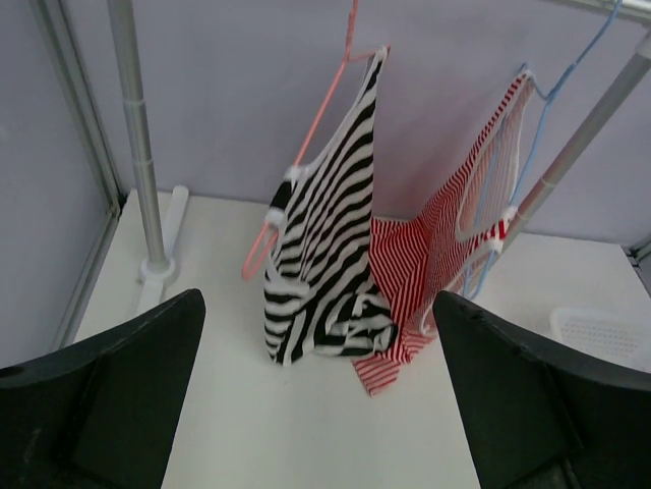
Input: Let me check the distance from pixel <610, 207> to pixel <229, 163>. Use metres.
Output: 0.805 m.
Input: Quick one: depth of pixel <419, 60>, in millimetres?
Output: 570 mm.
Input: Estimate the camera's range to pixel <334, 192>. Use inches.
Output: 21.3 in.
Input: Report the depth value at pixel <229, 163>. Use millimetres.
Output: 721 mm.
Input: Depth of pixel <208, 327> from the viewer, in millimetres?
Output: 628 mm.
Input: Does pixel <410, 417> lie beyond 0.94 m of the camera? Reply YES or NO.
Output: NO.
